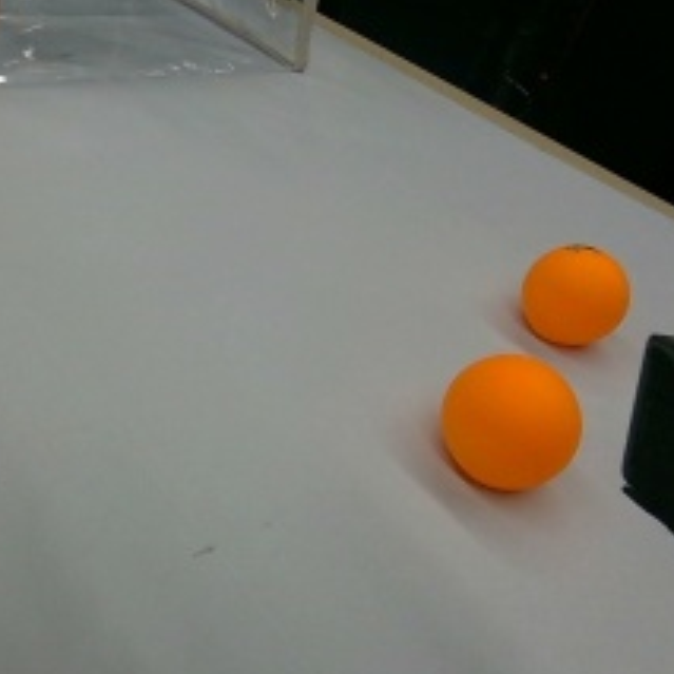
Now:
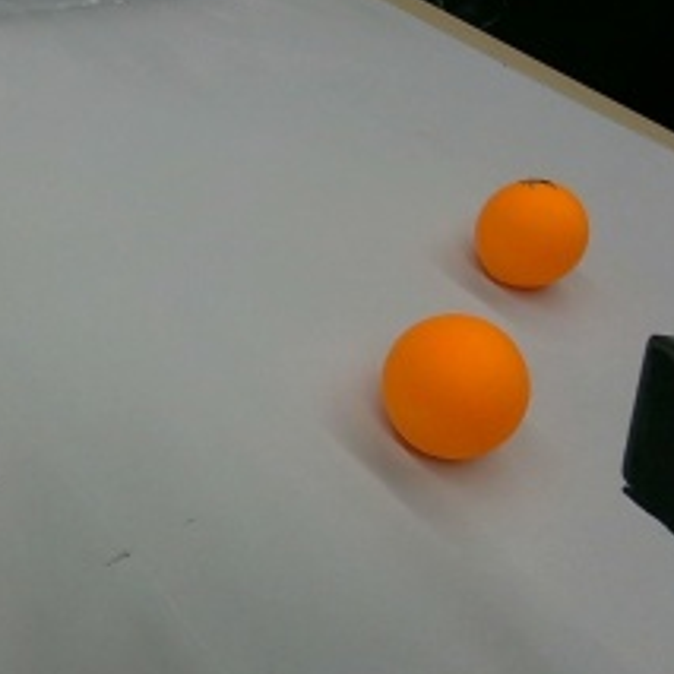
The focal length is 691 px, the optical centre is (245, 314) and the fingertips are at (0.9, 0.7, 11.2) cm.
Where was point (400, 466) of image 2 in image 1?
[457, 494]
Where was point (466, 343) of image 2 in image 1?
[524, 378]
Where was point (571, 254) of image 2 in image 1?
[613, 316]
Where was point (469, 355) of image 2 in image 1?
[527, 389]
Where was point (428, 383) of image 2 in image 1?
[488, 413]
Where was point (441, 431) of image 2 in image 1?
[498, 462]
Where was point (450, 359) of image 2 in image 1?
[509, 391]
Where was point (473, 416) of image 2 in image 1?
[530, 445]
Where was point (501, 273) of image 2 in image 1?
[546, 330]
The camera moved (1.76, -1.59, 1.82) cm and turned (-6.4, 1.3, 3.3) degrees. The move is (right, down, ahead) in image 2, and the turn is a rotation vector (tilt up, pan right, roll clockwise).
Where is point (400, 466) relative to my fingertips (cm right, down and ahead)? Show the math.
Same point in image 1: (457, 494)
Lens distortion: small
Corrected for the turn = (457, 494) rotated by (6.4, -1.3, -3.3) degrees = (443, 401)
Disparity in y = 401 - 466 = -65 px
Pixels from centre = 401 - 314 = 87 px
Depth = (focal length · move down - pixels from centre · move ahead) / disparity = (691 · (-1.59) - 87 · 1.82) / (-65) = (-1098.69 - 158.34) / (-65) = -1257.03 / (-65) = 19.3 cm
Right of the camera = (x - centre x) · depth / focal length = (400 - 245) · 19.3 / 691 = 4.3 cm
Down from the camera = (y - centre y) · depth / focal length = (466 - 314) · 19.3 / 691 = 4.2 cm
Offset = (right, down, depth) - fingertips = (4.3, 4.2, 19.3) - (0.9, 0.7, 11.2) = (3.4, 3.5, 8.1) cm
Is that point where the fingertips would close? no
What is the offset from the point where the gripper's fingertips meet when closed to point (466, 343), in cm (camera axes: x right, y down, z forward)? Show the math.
Same point in image 1: (524, 378)
Lens distortion: small
Corrected for the turn = (524, 378) rotated by (6.4, -1.3, -3.3) degrees = (506, 285)
Disparity in y = 285 - 343 = -58 px
Pixels from centre = 285 - 314 = -29 px
Depth = (focal length · move down - pixels from centre · move ahead) / disparity = (691 · (-1.59) - (-29) · 1.82) / (-58) = (-1098.69 - (-52.78)) / (-58) = -1045.91 / (-58) = 18.0 cm
Right of the camera = (x - centre x) · depth / focal length = (466 - 245) · 18.0 / 691 = 5.8 cm
Down from the camera = (y - centre y) · depth / focal length = (343 - 314) · 18.0 / 691 = 0.8 cm
Offset = (right, down, depth) - fingertips = (5.8, 0.8, 18.0) - (0.9, 0.7, 11.2) = (4.9, 0.1, 6.8) cm
Is that point where the fingertips would close? no
